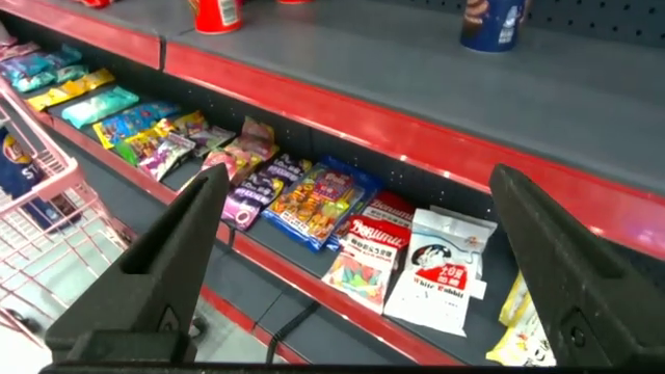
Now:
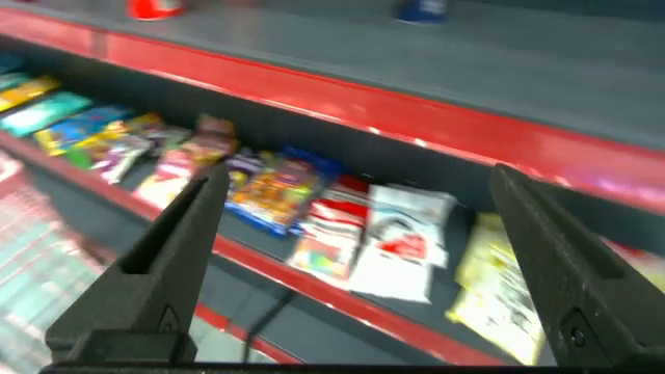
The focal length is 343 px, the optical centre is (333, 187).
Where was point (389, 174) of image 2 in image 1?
[431, 195]
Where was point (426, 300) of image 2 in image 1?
[462, 333]
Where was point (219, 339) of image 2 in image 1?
[244, 341]
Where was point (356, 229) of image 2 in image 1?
[394, 251]
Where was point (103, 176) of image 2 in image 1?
[148, 172]
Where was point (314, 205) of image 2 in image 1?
[353, 221]
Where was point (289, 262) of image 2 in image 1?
[322, 277]
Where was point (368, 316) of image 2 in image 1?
[400, 344]
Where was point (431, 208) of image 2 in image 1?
[475, 236]
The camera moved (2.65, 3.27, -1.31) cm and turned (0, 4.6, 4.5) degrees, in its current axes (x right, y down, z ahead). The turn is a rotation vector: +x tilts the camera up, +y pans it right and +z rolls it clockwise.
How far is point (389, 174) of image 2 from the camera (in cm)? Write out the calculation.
In image 1: (431, 195)
Lens distortion: small
Corrected for the turn = (431, 195) rotated by (0, -4.6, -4.5) degrees = (402, 188)
Shift in y = 188 - 174 = 14 px
Pixels from centre = 188 - 187 = 1 px
Depth = (focal length * move down - pixels from centre * move ahead) / shift = (343 * 3.27 - 1 * (-1.31)) / 14 = (1121.61 - (-1.31)) / 14 = 1122.92 / 14 = 80.2 cm
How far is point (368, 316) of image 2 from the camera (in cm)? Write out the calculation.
In image 1: (400, 344)
Lens distortion: small
Corrected for the turn = (400, 344) rotated by (0, -4.6, -4.5) degrees = (384, 337)
Shift in y = 337 - 316 = 21 px
Pixels from centre = 337 - 187 = 150 px
Depth = (focal length * move down - pixels from centre * move ahead) / shift = (343 * 3.27 - 150 * (-1.31)) / 21 = (1121.61 - (-196.5)) / 21 = 1318.11 / 21 = 62.8 cm
